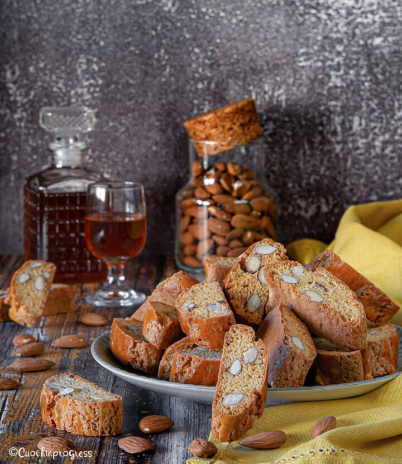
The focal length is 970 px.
Find the distance between the stemmed glass at column 115, row 236 and the cork lid at column 224, row 127. Measure in centimeters. No need to be exact. Return JSON. Answer: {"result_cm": 14}
Along the viewing direction, how far away is the almond biscotti slice at column 239, row 384? Measure in centimeters. No need to be exact. Return JSON. Answer: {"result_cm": 56}
Measure the straight-line distance from the glass jar of almonds at column 223, row 202 to the almond biscotti slice at column 239, row 384. Measure in centimeters. No need to be exact. Return JSON. Answer: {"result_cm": 29}
which one is more distant the stemmed glass at column 115, row 236 or the whole almond at column 265, row 440
Return JSON. Answer: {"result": "stemmed glass"}
Of the two, point column 271, row 342 and the faceted glass decanter at column 62, row 198, which one is farther back? Return JSON. Answer: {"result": "faceted glass decanter at column 62, row 198"}
From where this photo was taken, how far away is the glass jar of almonds at column 223, row 202? Measure in centimeters. No need to be exact. Return JSON. Answer: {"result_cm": 83}
Work out how far the cork lid at column 224, row 127 is from the camera's viewpoint. Measure in centimeters. No need to be exact. Return JSON. Answer: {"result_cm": 84}
Depth of point column 3, row 9 from the viewer? Measure in centimeters. No need to be exact. Return JSON. Answer: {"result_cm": 90}
